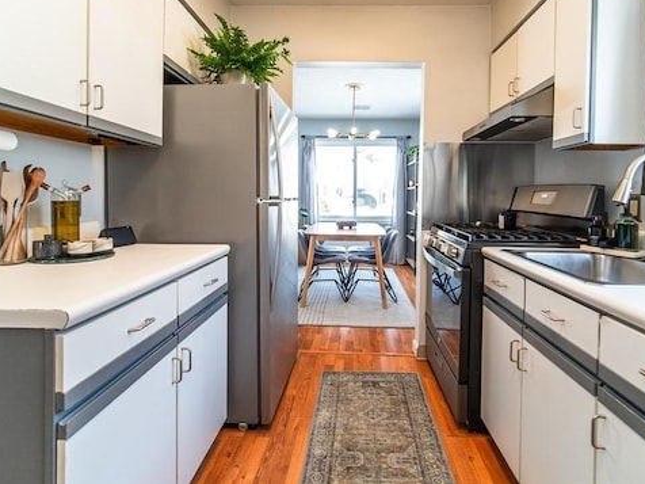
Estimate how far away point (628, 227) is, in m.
1.615
